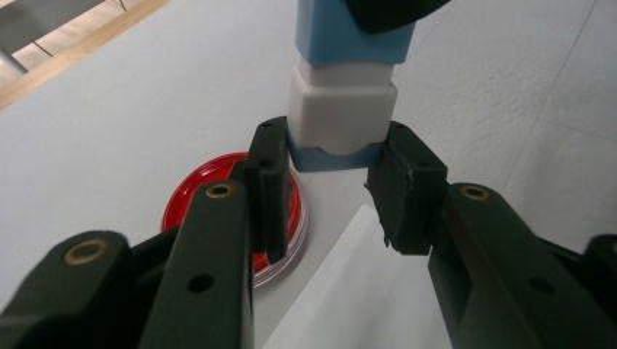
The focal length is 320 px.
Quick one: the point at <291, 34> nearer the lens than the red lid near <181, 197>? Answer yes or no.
no

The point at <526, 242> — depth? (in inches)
About 2.5in from the camera.

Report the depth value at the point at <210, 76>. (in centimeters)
It's about 26.8cm away.

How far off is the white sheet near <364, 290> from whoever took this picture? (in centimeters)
The white sheet near <364, 290> sits about 14.7cm away.

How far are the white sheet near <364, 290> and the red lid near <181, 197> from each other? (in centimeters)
It's about 11.1cm.

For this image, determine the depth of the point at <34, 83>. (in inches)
That's 13.7in.

